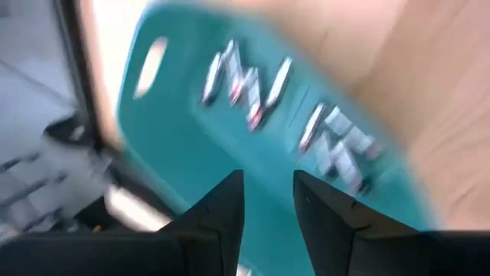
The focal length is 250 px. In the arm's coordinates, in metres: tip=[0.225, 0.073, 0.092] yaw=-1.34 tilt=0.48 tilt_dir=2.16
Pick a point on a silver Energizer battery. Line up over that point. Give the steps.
Silver Energizer battery: pixel (232, 52)
Spot straight below the gripper: (319, 106)
Offset right in the image ≈ -0.073 m
Offset up in the image ≈ 0.035 m
Image right, in the arm's axes = (cos(yaw), sin(yaw)) = (cos(-1.34), sin(-1.34)) = (0.229, -0.973)
Image up, in the arm's axes = (-sin(yaw), cos(yaw)) = (0.973, 0.229)
Move = offset right * image right + offset up * image up = -0.073 * (0.229, -0.973) + 0.035 * (0.973, 0.229) = (0.017, 0.079) m
New position = tip + move = (0.225, 0.073) + (0.017, 0.079) = (0.242, 0.152) m
Length of the move = sqrt(0.017^2 + 0.079^2) = 0.081 m
Lined up before moving (within 0.02 m)? 0.081 >= 0.02, so no
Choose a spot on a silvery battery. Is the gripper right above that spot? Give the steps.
Silvery battery: pixel (339, 123)
Spot straight below the gripper: (319, 106)
Offset right in the image ≈ 0.017 m
Offset up in the image ≈ -0.011 m
Image right, in the arm's axes = (cos(yaw), sin(yaw)) = (cos(-1.34), sin(-1.34)) = (0.229, -0.973)
Image up, in the arm's axes = (-sin(yaw), cos(yaw)) = (0.973, 0.229)
Move = offset right * image right + offset up * image up = 0.017 * (0.229, -0.973) + (-0.011) * (0.973, 0.229) = (-0.007, -0.019) m
New position = tip + move = (0.225, 0.073) + (-0.007, -0.019) = (0.218, 0.054) m
Length of the move = sqrt((-0.007)^2 + (-0.019)^2) = 0.02025 m
Lined up (within 0.02 m)? 0.02025 >= 0.02, so no
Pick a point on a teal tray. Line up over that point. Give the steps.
Teal tray: pixel (191, 142)
Spot straight below the gripper: (319, 106)
Offset right in the image ≈ -0.108 m
Offset up in the image ≈ -0.045 m
Image right, in the arm's axes = (cos(yaw), sin(yaw)) = (cos(-1.34), sin(-1.34)) = (0.229, -0.973)
Image up, in the arm's axes = (-sin(yaw), cos(yaw)) = (0.973, 0.229)
Move = offset right * image right + offset up * image up = -0.108 * (0.229, -0.973) + (-0.045) * (0.973, 0.229) = (-0.069, 0.095) m
New position = tip + move = (0.225, 0.073) + (-0.069, 0.095) = (0.156, 0.168) m
Length of the move = sqrt((-0.069)^2 + 0.095^2) = 0.117 m
Lined up before moving (within 0.02 m)? 0.117 >= 0.02, so no
